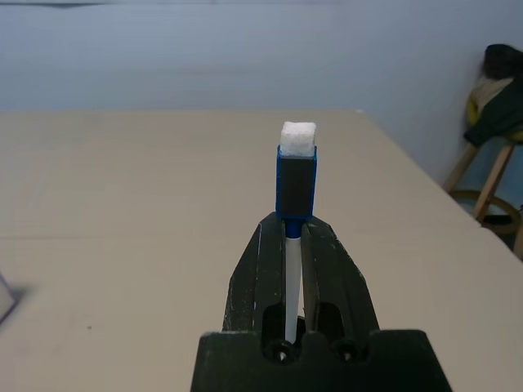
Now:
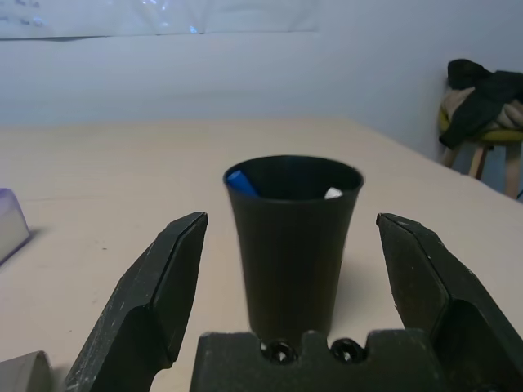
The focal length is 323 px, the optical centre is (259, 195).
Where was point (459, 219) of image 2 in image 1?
[470, 306]
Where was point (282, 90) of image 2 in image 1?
[298, 70]
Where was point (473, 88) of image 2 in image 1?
[511, 80]
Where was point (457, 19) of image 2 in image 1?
out of view
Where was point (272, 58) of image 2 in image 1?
[290, 34]
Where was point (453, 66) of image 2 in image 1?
[492, 52]
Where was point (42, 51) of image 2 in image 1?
[43, 18]
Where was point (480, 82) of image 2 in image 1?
[519, 73]
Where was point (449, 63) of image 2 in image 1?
[488, 47]
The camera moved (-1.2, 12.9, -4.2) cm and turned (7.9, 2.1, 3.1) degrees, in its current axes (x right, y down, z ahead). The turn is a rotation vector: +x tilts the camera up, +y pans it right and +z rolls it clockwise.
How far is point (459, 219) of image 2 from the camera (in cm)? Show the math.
Same point in image 1: (470, 306)
Lens distortion: small
With the camera's turn undone = (470, 306) rotated by (-7.9, -2.1, -3.1) degrees = (472, 343)
Shift in y = 343 - 219 = 124 px
Pixels from centre = 343 - 195 = 148 px
Depth = (focal length · move down - pixels from centre · move ahead) / shift = (323 · 12.9 - 148 · (-4.2)) / 124 = (4166.7 - (-621.6)) / 124 = 4788.3 / 124 = 38.6 cm
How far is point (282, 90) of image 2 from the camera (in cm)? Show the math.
Same point in image 1: (298, 70)
Lens distortion: small
With the camera's turn undone = (298, 70) rotated by (-7.9, -2.1, -3.1) degrees = (279, 118)
Shift in y = 118 - 90 = 28 px
Pixels from centre = 118 - 195 = -77 px
Depth = (focal length · move down - pixels from centre · move ahead) / shift = (323 · 12.9 - (-77) · (-4.2)) / 28 = (4166.7 - 323.4) / 28 = 3843.3 / 28 = 137.3 cm
